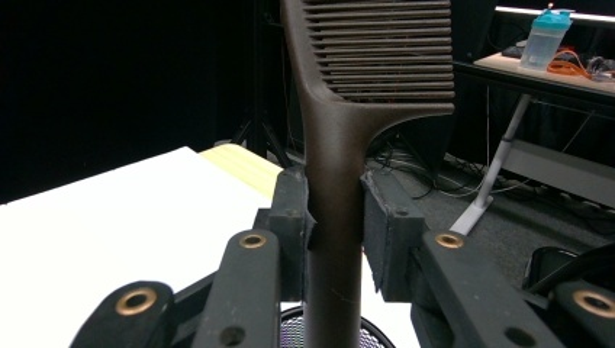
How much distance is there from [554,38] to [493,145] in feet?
2.71

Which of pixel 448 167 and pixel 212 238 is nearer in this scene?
pixel 212 238

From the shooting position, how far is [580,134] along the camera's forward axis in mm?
1395

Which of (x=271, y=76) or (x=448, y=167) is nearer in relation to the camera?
(x=271, y=76)

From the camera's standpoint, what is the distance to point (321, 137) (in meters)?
0.09

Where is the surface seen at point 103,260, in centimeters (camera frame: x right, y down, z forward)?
(-21.3, 9.1, 32.8)

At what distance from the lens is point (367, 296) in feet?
1.03

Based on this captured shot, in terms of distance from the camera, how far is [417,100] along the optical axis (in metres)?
0.09

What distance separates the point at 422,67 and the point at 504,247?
62.09 inches

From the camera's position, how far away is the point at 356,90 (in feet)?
0.30

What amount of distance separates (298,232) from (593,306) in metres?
0.06

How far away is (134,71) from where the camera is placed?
1.09 metres

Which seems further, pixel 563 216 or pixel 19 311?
pixel 563 216

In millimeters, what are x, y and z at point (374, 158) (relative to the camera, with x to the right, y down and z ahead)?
(433, -93, 2011)

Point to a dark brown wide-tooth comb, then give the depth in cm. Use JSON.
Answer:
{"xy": [363, 80], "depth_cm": 9.2}

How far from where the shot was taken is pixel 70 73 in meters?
0.94

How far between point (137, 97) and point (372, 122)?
1243 mm

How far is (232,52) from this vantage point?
4.586 feet
